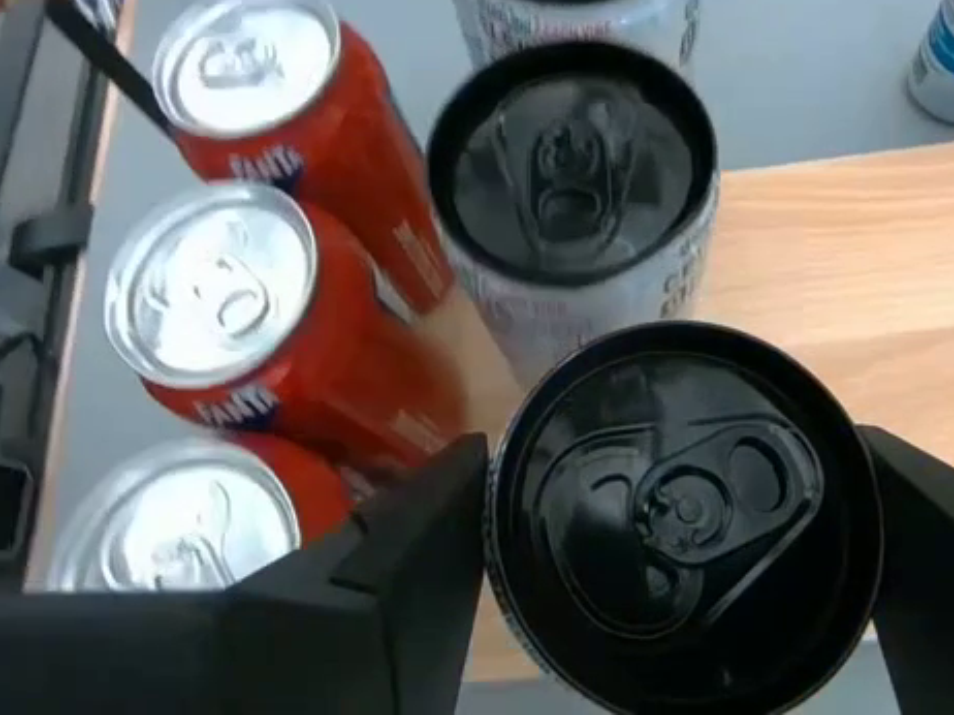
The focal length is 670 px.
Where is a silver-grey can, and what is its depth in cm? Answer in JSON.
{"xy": [634, 9], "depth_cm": 14.1}
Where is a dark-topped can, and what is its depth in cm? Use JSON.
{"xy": [684, 536], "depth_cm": 9.8}
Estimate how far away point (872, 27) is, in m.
0.371
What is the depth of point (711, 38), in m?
0.376
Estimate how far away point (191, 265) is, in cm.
16.4
